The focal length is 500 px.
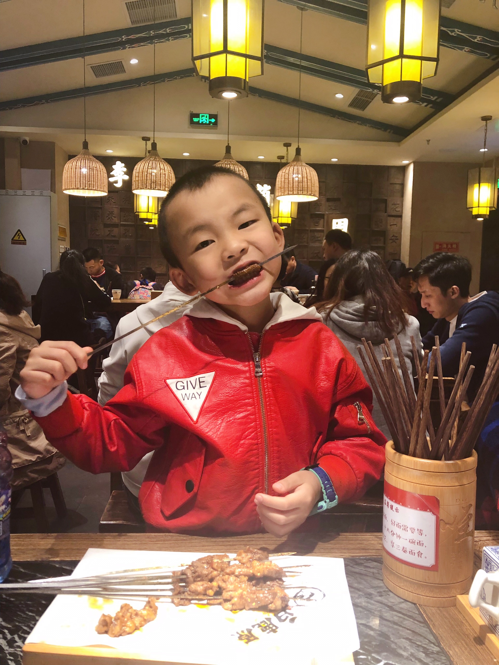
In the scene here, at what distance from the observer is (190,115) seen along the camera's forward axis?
7586 mm

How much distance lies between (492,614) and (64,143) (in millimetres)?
8921

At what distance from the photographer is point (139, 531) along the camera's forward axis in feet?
3.32

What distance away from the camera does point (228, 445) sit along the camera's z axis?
987mm

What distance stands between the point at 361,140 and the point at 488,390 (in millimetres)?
7825

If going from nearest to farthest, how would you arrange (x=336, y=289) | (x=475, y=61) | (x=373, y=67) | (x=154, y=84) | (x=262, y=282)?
1. (x=262, y=282)
2. (x=336, y=289)
3. (x=373, y=67)
4. (x=475, y=61)
5. (x=154, y=84)

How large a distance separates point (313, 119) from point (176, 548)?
26.1 ft

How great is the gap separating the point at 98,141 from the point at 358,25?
4.40 m

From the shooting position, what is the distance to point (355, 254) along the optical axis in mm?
2219

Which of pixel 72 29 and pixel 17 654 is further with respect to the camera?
pixel 72 29

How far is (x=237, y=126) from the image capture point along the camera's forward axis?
7.71 m

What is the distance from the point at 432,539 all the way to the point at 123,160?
916 cm

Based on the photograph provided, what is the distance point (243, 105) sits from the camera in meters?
7.74

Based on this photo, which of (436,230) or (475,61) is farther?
(436,230)

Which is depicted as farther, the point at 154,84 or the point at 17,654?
the point at 154,84

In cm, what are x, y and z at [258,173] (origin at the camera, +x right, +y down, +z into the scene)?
(16, -282, 882)

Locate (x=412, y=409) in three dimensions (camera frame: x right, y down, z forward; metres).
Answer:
(0.24, 0.11, 0.72)

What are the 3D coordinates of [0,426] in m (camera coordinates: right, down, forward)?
(-0.54, 0.20, 1.08)

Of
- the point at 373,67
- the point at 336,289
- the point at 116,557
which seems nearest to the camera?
the point at 116,557

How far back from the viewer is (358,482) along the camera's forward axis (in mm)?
958

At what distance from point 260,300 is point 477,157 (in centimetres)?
870

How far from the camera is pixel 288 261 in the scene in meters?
4.88

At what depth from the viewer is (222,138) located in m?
7.61
